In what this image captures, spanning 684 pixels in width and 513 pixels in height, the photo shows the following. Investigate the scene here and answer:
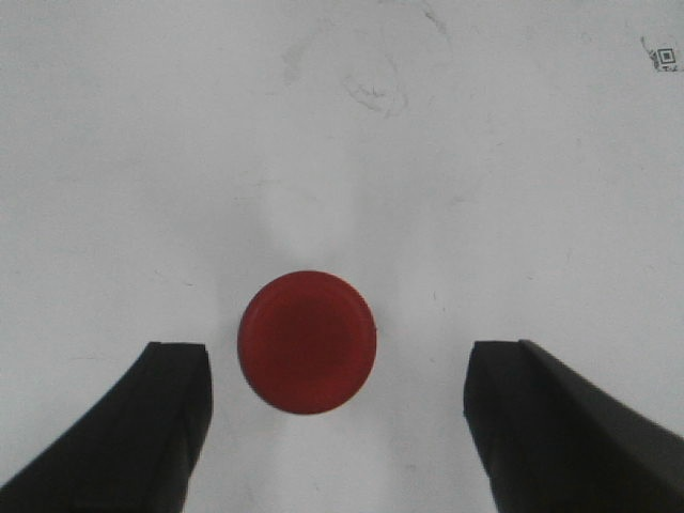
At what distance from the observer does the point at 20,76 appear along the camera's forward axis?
0.751ft

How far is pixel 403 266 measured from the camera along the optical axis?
232 millimetres

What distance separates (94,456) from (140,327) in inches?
5.62

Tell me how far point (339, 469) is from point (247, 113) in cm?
15.6

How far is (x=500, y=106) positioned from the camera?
251 millimetres

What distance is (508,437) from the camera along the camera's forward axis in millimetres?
91

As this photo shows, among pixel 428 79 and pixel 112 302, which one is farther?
pixel 428 79

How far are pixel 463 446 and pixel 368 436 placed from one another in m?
0.040

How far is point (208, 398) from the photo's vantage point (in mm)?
116

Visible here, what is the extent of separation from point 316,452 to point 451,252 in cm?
10.2

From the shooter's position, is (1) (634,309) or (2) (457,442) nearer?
(2) (457,442)

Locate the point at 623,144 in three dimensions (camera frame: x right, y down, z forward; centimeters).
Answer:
(13.6, -4.5, 25.5)

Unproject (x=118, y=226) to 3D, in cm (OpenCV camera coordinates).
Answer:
(-9.3, -0.6, 22.2)

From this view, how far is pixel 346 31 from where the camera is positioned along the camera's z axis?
9.77 inches

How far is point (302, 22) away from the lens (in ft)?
0.808

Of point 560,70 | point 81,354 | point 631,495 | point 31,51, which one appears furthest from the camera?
point 560,70

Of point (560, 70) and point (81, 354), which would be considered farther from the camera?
point (560, 70)

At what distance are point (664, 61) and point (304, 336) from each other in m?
0.241

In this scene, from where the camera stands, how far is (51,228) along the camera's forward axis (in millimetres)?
219

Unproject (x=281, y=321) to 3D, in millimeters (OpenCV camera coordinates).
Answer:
(-16, 23, 147)

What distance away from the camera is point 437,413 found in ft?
0.724

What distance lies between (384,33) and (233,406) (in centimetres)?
18.1

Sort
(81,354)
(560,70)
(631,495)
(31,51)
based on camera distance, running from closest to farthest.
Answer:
(631,495), (81,354), (31,51), (560,70)
